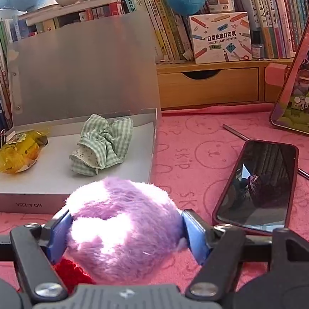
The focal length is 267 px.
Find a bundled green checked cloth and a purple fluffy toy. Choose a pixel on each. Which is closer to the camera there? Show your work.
Bundled green checked cloth: at (103, 144), depth ≈ 36.3 cm
Purple fluffy toy: at (123, 228), depth ≈ 11.6 cm
Depths: 11.6 < 36.3
Closer: purple fluffy toy
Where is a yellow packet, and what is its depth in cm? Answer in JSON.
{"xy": [21, 152], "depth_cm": 40.1}
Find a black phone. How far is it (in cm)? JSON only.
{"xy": [259, 186], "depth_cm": 27.0}
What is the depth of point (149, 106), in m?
0.481
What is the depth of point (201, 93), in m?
0.502
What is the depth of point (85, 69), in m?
0.499
